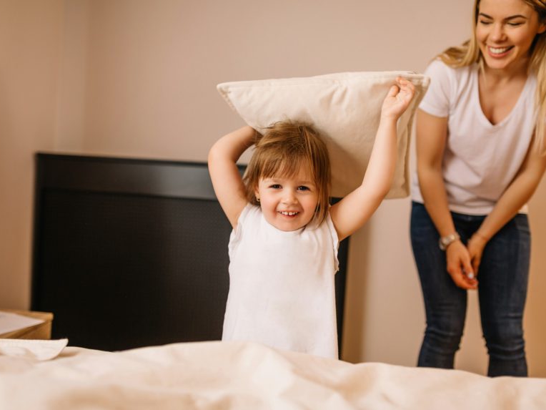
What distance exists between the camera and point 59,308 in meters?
1.93

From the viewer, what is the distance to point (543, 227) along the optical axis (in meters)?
1.98

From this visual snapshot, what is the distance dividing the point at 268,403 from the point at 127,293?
4.22 feet

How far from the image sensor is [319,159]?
1177 millimetres

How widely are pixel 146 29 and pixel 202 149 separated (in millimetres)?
483

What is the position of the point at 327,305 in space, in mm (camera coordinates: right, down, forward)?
(112, 206, 1168)

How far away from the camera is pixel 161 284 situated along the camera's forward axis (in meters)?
1.88

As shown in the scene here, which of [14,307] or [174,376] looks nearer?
[174,376]

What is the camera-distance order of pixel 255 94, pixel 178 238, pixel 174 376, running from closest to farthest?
1. pixel 174 376
2. pixel 255 94
3. pixel 178 238

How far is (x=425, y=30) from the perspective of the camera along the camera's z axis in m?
1.93

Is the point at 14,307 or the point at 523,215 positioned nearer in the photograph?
the point at 523,215

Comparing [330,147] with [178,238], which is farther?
[178,238]

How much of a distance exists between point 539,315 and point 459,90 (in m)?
1.02

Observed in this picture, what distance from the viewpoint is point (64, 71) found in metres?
2.10

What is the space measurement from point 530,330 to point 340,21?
1.28 m

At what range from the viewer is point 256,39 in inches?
79.4

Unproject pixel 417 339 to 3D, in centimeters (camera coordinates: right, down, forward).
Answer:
(52, 48, 207)

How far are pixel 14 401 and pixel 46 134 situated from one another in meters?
1.62

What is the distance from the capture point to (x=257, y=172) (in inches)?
46.9

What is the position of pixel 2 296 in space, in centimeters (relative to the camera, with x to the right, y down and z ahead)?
(-91, 31, 189)

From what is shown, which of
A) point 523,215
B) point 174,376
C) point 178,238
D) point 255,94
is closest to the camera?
point 174,376

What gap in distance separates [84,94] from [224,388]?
165cm

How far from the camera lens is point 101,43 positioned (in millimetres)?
2100
